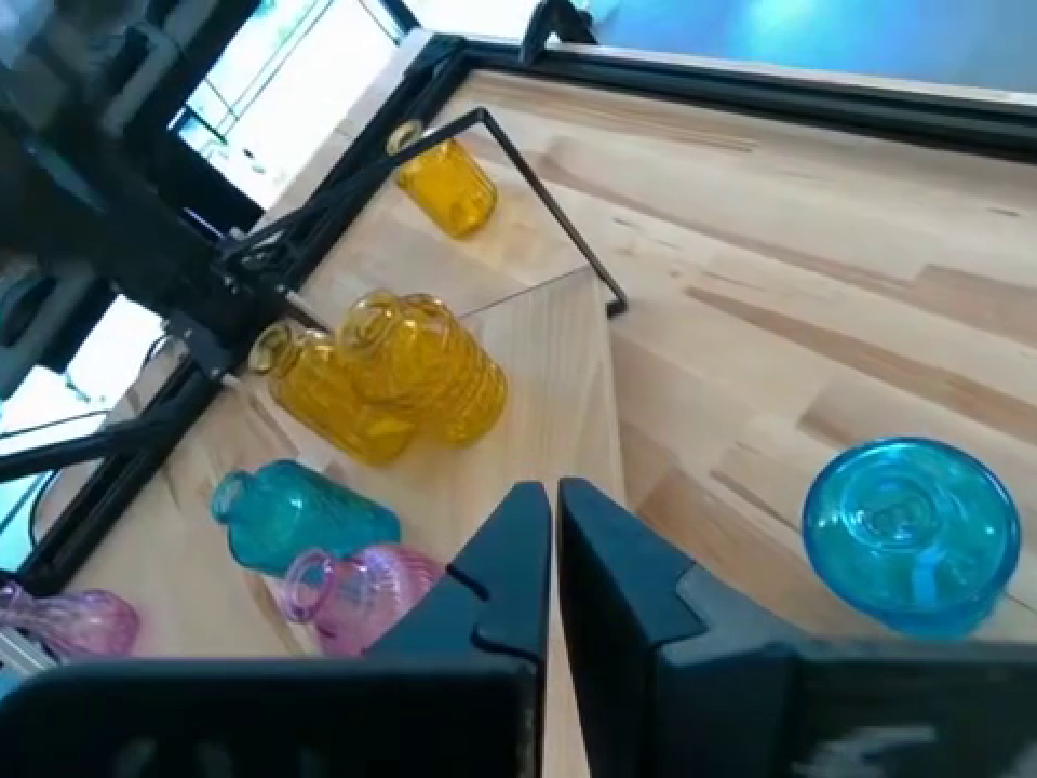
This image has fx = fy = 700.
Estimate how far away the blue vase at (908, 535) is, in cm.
25.6
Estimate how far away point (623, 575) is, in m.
0.072
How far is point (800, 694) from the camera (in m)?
0.037
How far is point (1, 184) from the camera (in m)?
0.214
